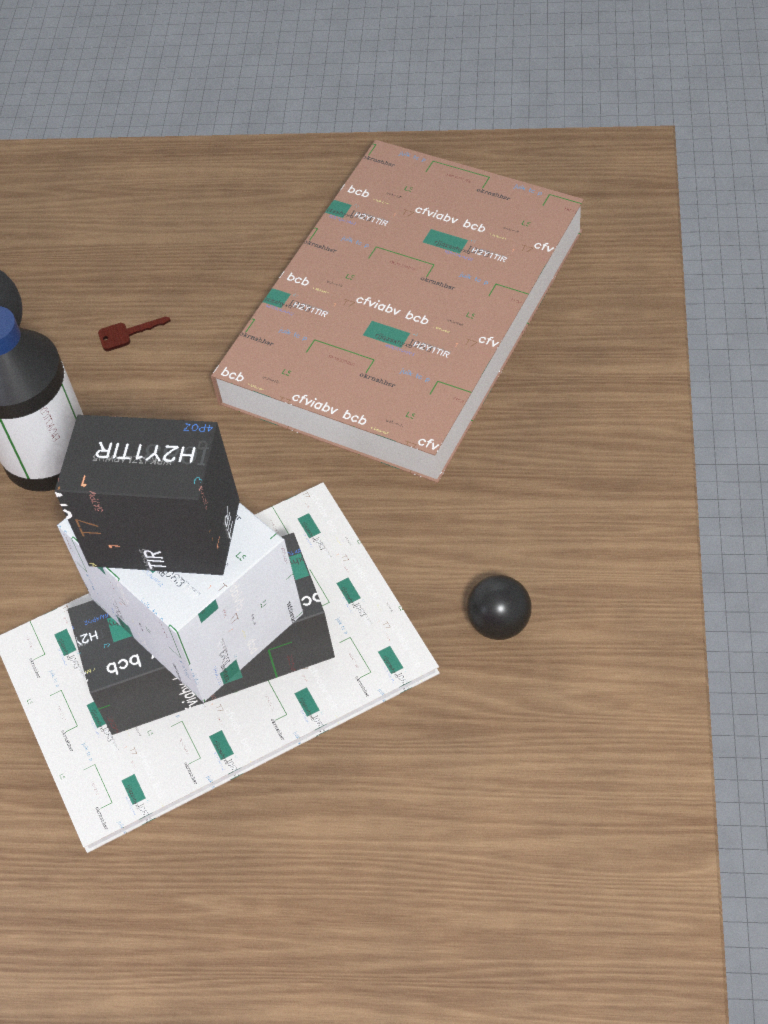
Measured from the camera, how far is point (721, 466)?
2.07 m

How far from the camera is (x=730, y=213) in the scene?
2331mm

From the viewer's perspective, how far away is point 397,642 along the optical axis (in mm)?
943

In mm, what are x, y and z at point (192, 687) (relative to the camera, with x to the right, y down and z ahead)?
(-108, 99, 862)

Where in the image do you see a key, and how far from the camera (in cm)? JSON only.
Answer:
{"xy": [122, 333], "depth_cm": 111.2}

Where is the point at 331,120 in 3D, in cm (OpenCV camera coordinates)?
(-8.6, -64.3, 252.3)

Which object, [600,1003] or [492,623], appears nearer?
[600,1003]

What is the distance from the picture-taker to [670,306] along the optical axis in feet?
3.56

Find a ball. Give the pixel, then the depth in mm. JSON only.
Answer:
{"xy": [499, 607], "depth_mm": 918}

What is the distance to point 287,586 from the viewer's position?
861mm

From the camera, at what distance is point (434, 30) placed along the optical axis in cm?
262.7

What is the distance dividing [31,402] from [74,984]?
13.98 inches

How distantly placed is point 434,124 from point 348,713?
174.6cm

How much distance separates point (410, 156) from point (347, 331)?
0.572 ft

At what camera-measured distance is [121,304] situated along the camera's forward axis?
3.716 feet

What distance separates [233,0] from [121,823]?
212.9cm

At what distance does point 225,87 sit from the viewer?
8.500 ft

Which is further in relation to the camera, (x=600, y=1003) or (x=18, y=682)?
(x=18, y=682)

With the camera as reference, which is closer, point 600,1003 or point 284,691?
point 600,1003
